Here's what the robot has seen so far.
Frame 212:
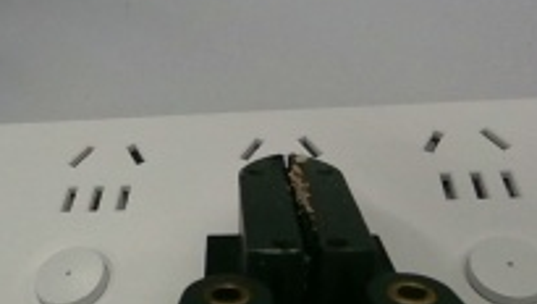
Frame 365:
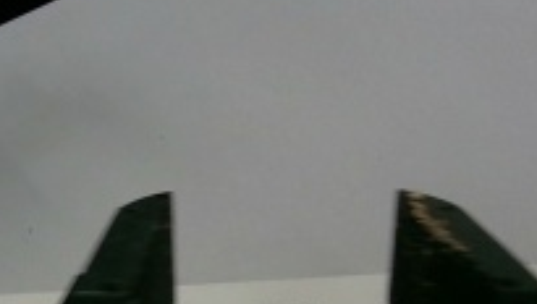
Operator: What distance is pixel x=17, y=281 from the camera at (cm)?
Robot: 22 cm
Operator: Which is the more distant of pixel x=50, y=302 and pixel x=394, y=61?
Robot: Pixel x=394, y=61
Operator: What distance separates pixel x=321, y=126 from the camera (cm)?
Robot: 26 cm
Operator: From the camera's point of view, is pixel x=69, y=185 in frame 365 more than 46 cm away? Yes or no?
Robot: No
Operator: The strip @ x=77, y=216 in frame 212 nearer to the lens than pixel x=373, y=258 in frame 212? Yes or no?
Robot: No
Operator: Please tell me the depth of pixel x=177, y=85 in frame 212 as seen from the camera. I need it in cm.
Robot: 21 cm
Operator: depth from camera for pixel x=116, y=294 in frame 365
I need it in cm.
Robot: 7 cm
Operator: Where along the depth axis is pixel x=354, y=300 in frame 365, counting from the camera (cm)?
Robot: 15 cm
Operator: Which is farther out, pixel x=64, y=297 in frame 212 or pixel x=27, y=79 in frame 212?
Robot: Pixel x=27, y=79 in frame 212
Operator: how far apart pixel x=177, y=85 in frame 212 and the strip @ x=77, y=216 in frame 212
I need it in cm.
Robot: 10 cm
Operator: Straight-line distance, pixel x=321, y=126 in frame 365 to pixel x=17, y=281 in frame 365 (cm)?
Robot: 14 cm
